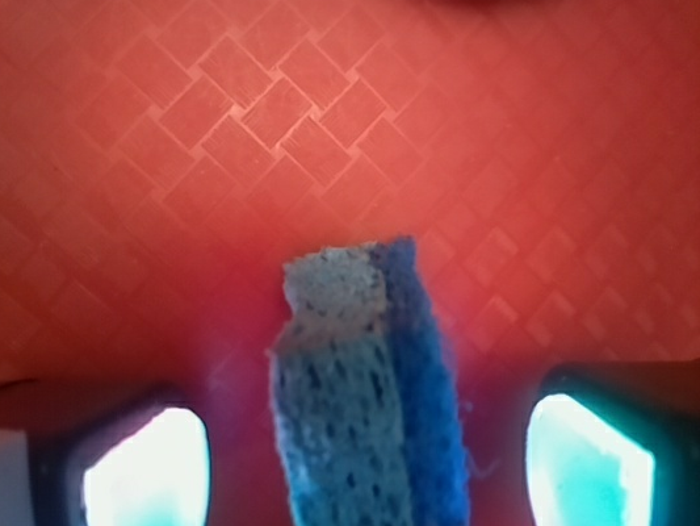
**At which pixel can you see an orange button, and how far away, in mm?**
can't see any orange button

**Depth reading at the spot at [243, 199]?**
77mm

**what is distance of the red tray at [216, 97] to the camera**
75mm

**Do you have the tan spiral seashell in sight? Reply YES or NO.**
NO

